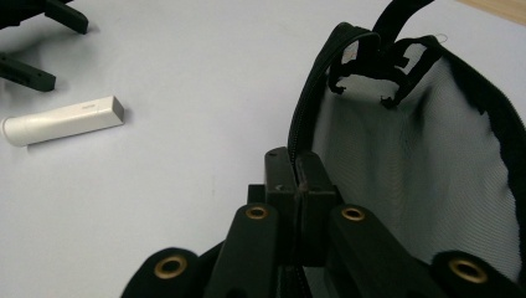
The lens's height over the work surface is 6.8 in.
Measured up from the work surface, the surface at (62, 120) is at 0.7 in.
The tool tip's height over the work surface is 2.9 in.
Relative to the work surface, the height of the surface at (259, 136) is 0.0 in.
